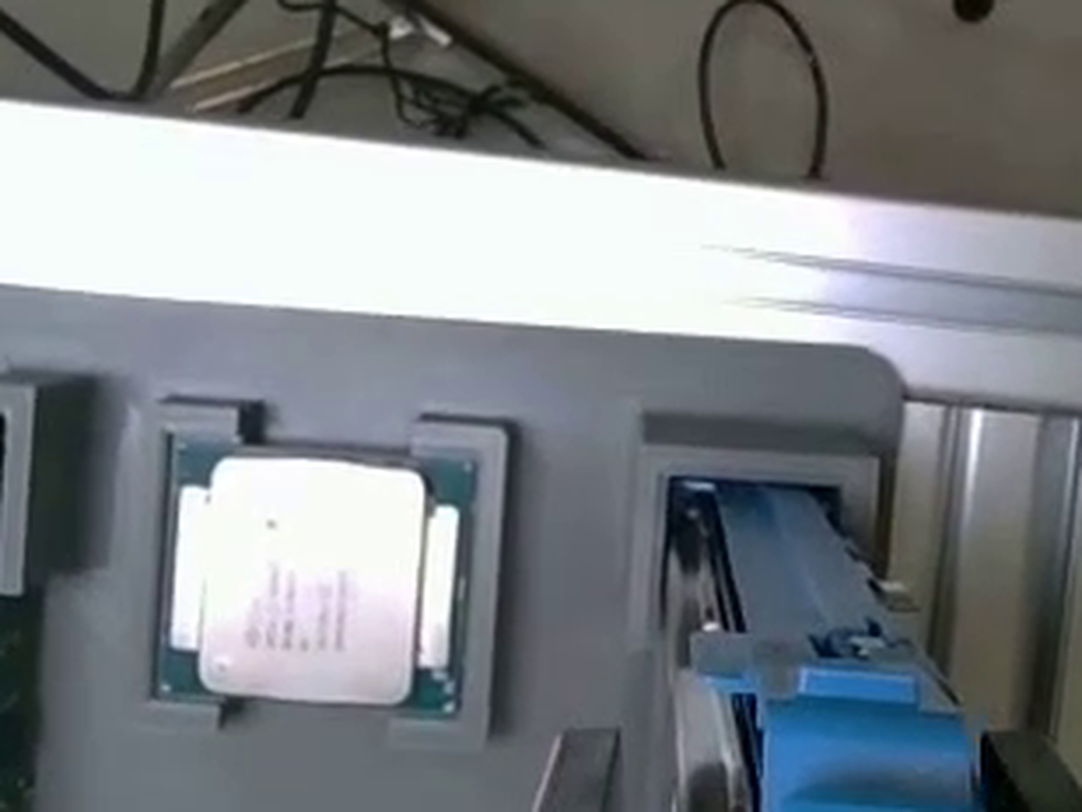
The camera sees the square silver CPU chip located at (316, 554) at a depth of 239 millimeters.
The real-world width of the square silver CPU chip located at (316, 554) is close to 38 millimeters.
